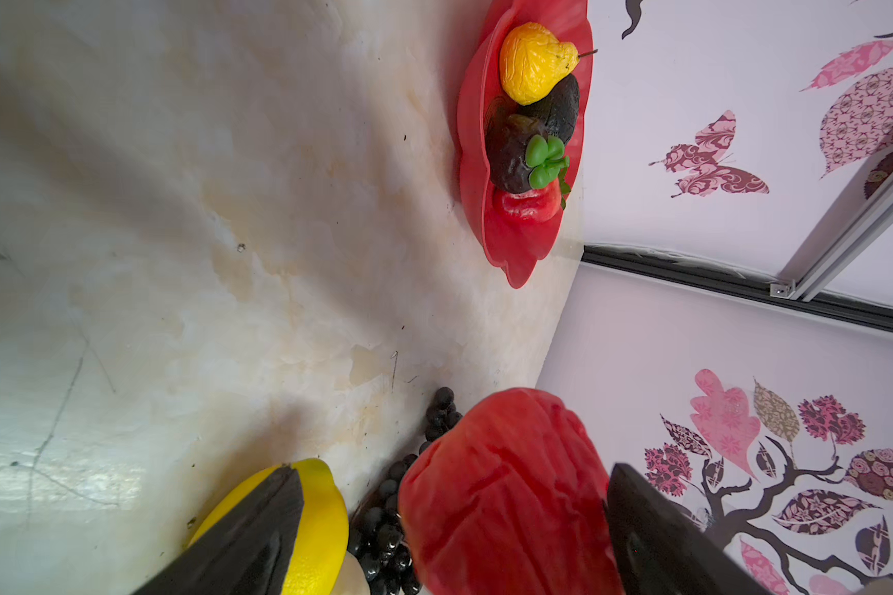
- Check the wrist cam and decide if the hand goes up or down to aim at the dark green-capped fruit near [508, 139]. Reply in plain English.
- The gripper, to aim squarely at the dark green-capped fruit near [508, 139], must move in the image up.
- distance gripper fingertips→the yellow pear near [538, 60]? Reply in plain English.
- Right now, the yellow pear near [538, 60] is 29.4 cm from the gripper tips.
- Do we move right or left to line up with the fruit bowl near [514, 244]? Reply in plain English.
- To grasp the fruit bowl near [514, 244], the jaws have to slide right.
- Tell me how far into the scene the fruit bowl near [514, 244] sits, measured from the camera. Reply in plain English.
- The z-distance from the camera to the fruit bowl near [514, 244] is 35.7 cm.
- What's the lateral misalignment of the dark green-capped fruit near [508, 139] relative to the jaws? Reply in plain English.
- The arm's lateral step to align the jaws with the dark green-capped fruit near [508, 139] is 4.8 cm to the right.
- how far do the fingers have to go forward to get to the dark green-capped fruit near [508, 139]
Reply in plain English.
- In the gripper's forward direction, the gap from the tips to the dark green-capped fruit near [508, 139] measures 24.2 cm.
